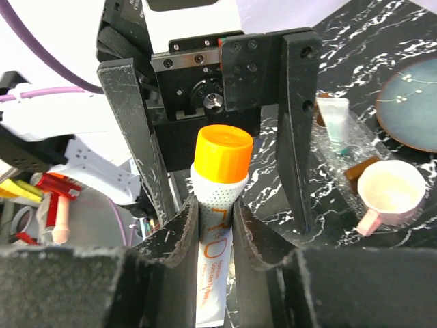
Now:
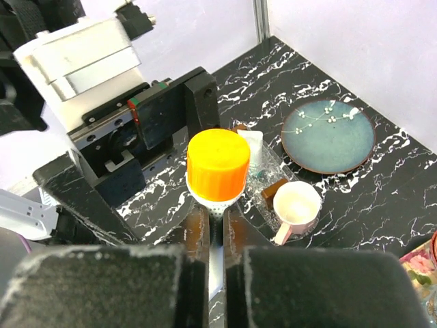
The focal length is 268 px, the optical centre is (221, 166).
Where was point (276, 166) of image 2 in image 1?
[366, 142]
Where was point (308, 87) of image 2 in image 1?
[421, 42]
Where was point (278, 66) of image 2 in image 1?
[378, 21]
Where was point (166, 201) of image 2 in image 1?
hidden
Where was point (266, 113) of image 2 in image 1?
[358, 80]
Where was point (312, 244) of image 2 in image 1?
[409, 240]
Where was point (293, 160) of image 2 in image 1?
[390, 135]
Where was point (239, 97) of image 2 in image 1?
[325, 63]
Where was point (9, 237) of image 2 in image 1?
[107, 202]
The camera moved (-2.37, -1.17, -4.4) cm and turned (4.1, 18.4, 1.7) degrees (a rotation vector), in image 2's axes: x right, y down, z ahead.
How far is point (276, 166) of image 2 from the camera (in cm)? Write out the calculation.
In image 1: (366, 142)
Lens distortion: small
With the camera's turn undone = (366, 142) rotated by (-4.1, -18.4, -1.7) degrees = (268, 160)
Shift in x = 268 - 276 = -8 px, too small to triangulate
Estimated depth ≈ 60.9 cm
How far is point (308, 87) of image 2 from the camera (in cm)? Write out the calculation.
In image 1: (421, 42)
Lens distortion: small
With the camera's turn undone = (421, 42) rotated by (-4.1, -18.4, -1.7) degrees = (304, 78)
Shift in y = 78 - 87 = -9 px, too small to triangulate
Estimated depth ≈ 74.5 cm
